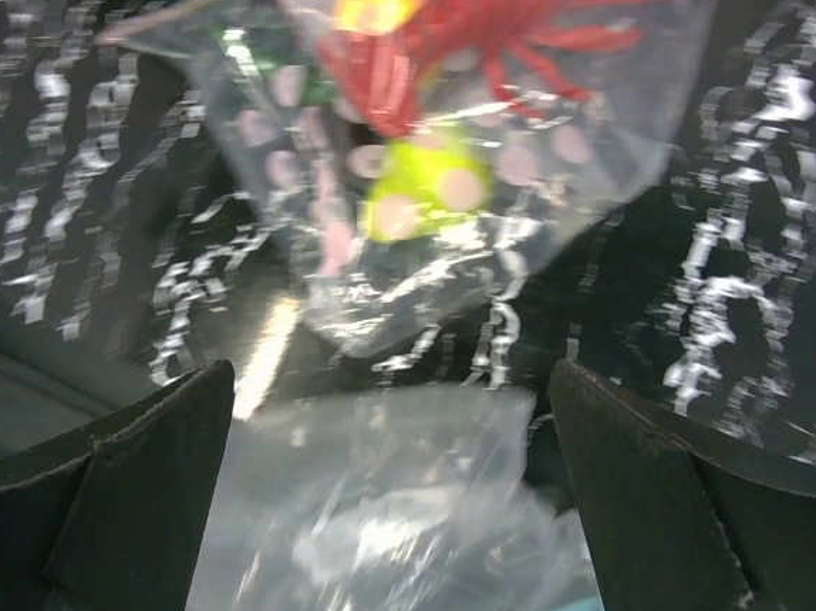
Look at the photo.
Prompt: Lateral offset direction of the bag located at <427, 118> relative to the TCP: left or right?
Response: Right, as far as I can tell.

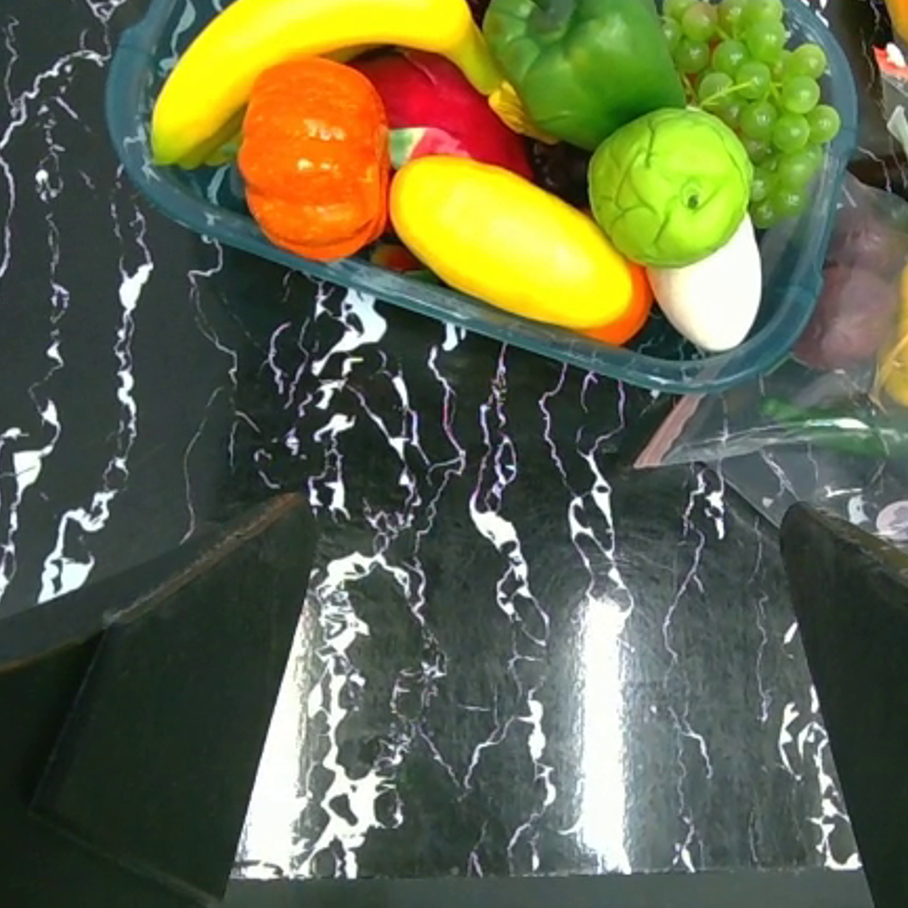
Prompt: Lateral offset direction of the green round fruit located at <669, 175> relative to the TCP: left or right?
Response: Right, as far as I can tell.

